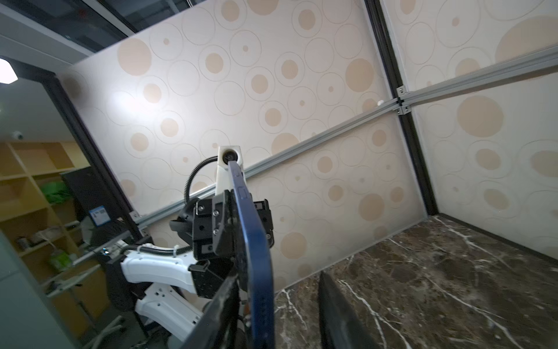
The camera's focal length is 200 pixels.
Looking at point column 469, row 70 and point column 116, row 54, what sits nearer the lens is point column 469, row 70.
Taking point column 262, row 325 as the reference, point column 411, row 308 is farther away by 41 centimeters.
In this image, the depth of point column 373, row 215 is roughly 77 centimeters.
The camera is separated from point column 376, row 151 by 73 centimeters.
